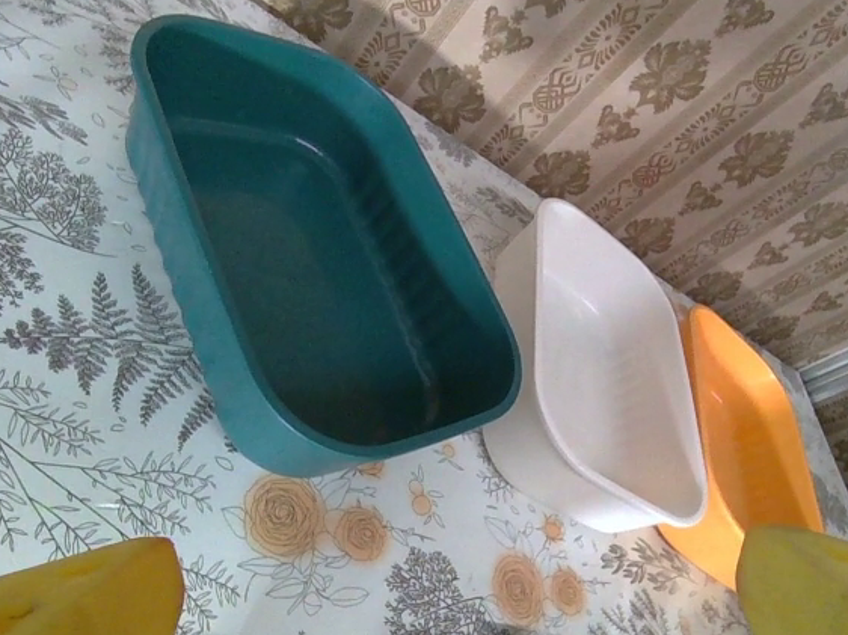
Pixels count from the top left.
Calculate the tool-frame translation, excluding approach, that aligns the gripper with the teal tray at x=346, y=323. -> 6.2 cm left / 6.7 cm down
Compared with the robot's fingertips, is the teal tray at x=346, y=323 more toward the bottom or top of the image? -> top
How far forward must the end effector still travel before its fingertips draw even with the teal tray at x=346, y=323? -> approx. 24.7 cm
